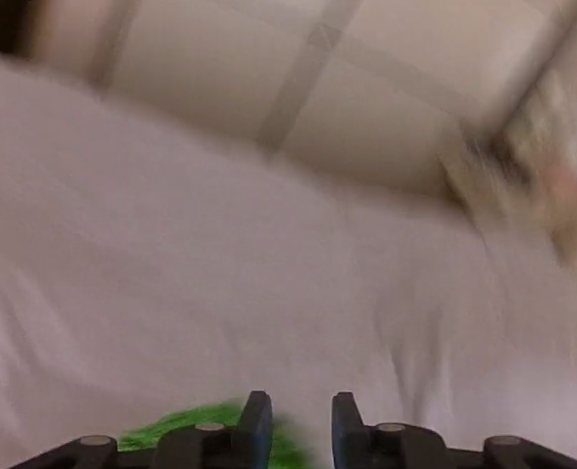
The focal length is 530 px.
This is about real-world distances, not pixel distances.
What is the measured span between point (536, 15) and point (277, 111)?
118.0 centimetres

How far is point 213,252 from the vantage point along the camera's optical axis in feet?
3.060

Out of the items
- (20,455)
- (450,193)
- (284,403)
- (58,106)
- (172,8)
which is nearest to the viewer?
(20,455)

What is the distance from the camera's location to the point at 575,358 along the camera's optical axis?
3.489ft

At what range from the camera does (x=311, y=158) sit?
2.238 metres

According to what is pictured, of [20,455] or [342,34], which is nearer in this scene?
[20,455]

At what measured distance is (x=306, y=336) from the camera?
87.5 cm

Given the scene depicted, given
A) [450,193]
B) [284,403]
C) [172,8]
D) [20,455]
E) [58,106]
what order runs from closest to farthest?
1. [20,455]
2. [284,403]
3. [58,106]
4. [172,8]
5. [450,193]

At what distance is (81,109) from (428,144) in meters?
1.551

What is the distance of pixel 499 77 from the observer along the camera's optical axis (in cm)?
206.3

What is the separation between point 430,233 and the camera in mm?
1327

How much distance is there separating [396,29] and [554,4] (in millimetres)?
718

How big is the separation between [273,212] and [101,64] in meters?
1.204

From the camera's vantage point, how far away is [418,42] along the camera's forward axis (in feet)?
6.462

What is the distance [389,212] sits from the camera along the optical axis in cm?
138.0

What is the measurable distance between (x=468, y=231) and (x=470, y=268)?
0.732 ft

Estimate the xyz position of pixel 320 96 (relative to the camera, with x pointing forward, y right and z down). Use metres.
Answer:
(2.088, 0.125, -0.559)

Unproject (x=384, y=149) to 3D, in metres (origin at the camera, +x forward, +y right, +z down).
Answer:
(2.221, 0.408, -0.367)

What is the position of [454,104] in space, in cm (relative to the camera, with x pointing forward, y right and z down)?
(212.7, 69.9, -56.3)

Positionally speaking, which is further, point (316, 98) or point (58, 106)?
point (316, 98)

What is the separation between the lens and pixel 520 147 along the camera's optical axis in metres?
2.125

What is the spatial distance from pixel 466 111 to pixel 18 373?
205.3cm
